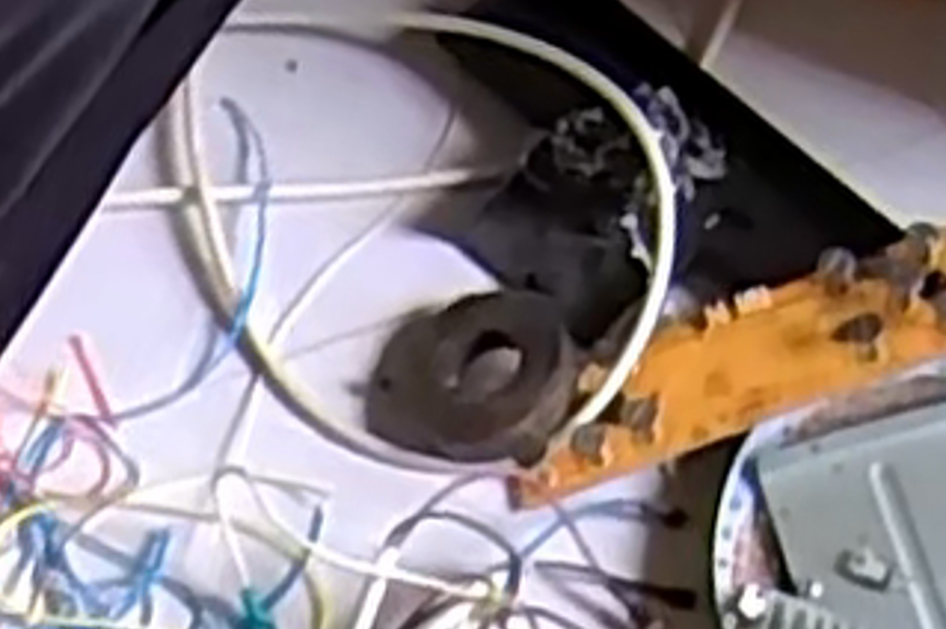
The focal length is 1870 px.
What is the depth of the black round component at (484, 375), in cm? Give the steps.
Endpoints: (370, 375), (578, 375)
Actual span ≈ 8.2 cm
Span in pixels = 578 − 370 = 208 px
Distance from the camera = focal length × actual span / span in pixels = 1870 × 8.2 / 208 = 73.7 cm
